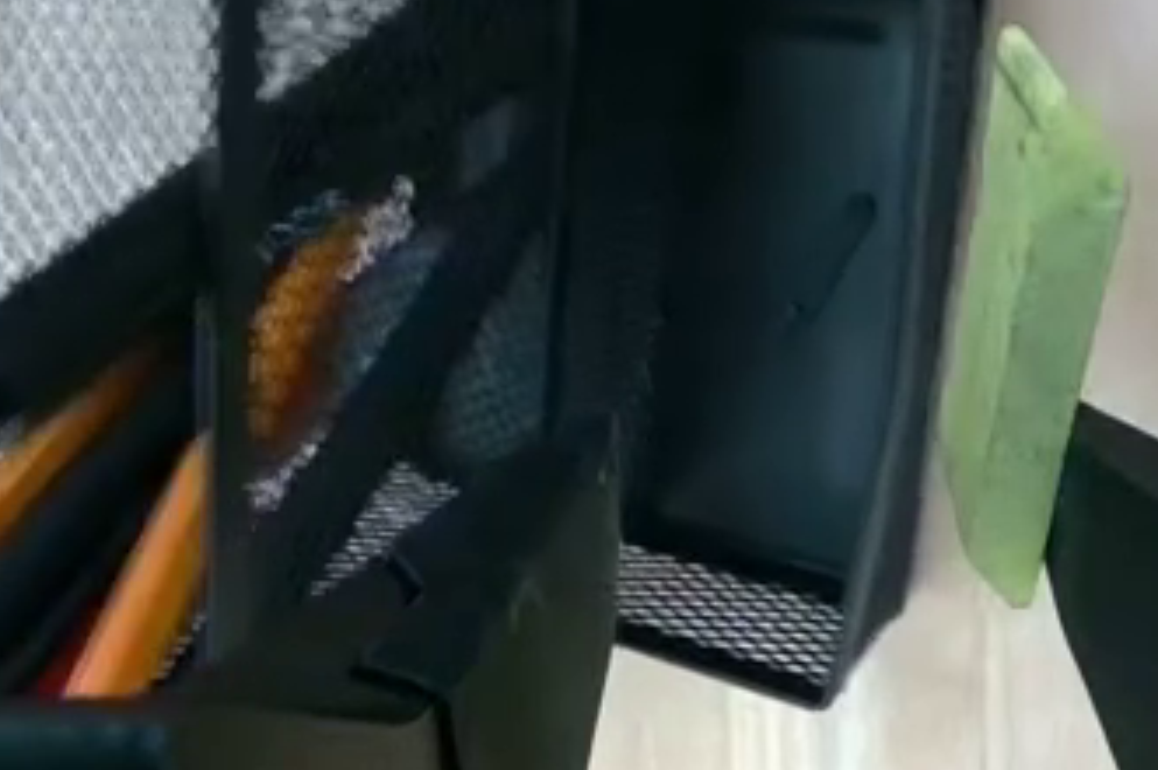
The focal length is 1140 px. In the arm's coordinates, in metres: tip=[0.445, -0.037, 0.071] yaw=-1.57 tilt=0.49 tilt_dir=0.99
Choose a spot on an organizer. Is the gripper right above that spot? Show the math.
Organizer: pixel (75, 57)
Going straight down, the gripper lands at: (973, 326)
Offset right in the picture ≈ -0.078 m
Offset up in the picture ≈ 0.038 m
Picture right, in the arm's axes = (cos(yaw), sin(yaw)) = (cos(-1.57), sin(-1.57)) = (0.001, -1.000)
Picture up, in the arm's axes = (-sin(yaw), cos(yaw)) = (1.000, 0.001)
Move = offset right × picture right + offset up × picture up = -0.078 × (0.001, -1.000) + 0.038 × (1.000, 0.001) = (0.038, 0.078) m
Goal = tip + move = (0.445, -0.037) + (0.038, 0.078) = (0.483, 0.041) m
Distance to move = √(0.038² + 0.078²) = 0.087 m
Lined up (within 0.02 m)? 0.087 ≥ 0.02, so no
